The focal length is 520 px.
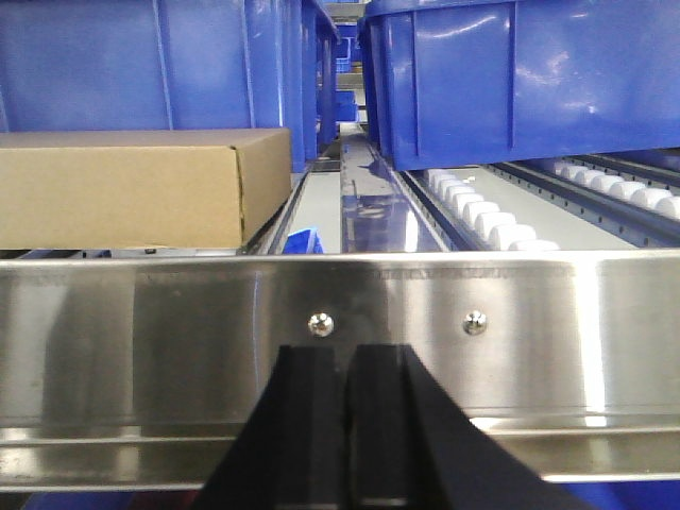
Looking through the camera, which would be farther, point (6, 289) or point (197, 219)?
point (197, 219)

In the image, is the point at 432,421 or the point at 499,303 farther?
the point at 499,303

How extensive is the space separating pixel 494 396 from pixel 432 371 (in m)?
0.026

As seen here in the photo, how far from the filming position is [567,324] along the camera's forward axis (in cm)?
20.1

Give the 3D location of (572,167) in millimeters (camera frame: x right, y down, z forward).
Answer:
(252, -77, 575)

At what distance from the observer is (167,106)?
42.1cm

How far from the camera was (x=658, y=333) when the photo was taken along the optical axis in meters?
0.200

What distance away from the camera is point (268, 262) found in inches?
7.76

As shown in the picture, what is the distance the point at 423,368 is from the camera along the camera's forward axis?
0.332 feet

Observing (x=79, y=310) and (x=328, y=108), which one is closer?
(x=79, y=310)

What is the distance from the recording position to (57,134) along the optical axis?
0.391 m

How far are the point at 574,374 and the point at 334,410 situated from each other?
15.1 cm

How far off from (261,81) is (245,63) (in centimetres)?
1.8

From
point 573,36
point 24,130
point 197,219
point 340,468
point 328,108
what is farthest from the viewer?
point 328,108

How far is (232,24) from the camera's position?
405 mm

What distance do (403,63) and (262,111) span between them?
19.1 centimetres

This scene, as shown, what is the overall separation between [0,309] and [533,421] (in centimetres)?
20.5

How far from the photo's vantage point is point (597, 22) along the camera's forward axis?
20.69 inches

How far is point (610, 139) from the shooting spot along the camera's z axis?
56.6 centimetres

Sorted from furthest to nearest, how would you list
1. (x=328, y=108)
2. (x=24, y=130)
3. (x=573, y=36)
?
(x=328, y=108) > (x=573, y=36) > (x=24, y=130)

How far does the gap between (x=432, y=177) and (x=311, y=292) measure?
0.348m

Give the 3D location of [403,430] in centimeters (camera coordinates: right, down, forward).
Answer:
(1.0, 3.1, 8.5)

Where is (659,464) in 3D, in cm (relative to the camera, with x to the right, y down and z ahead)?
(12.0, 8.6, 20.0)
